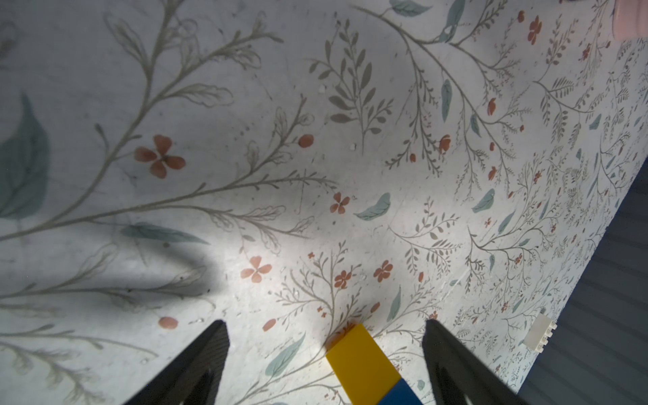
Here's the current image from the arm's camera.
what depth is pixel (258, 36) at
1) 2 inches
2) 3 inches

2) 3 inches

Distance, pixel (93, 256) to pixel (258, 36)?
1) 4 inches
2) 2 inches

1) 4 inches

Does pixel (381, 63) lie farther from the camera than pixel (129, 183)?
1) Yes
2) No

1) Yes

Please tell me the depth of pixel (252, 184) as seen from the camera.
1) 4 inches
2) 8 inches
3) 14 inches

1) 4 inches

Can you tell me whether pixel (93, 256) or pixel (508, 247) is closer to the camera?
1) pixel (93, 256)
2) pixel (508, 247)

1) pixel (93, 256)

